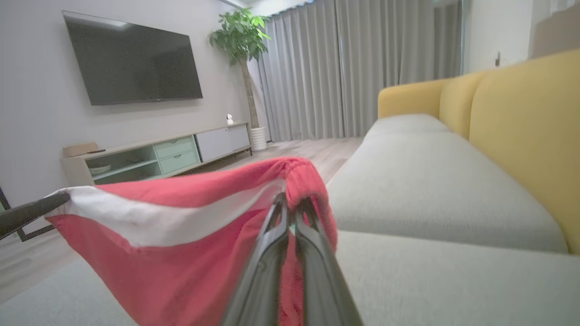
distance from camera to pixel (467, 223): 0.46 metres
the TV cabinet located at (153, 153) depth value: 2.02 metres
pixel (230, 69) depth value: 3.28 metres
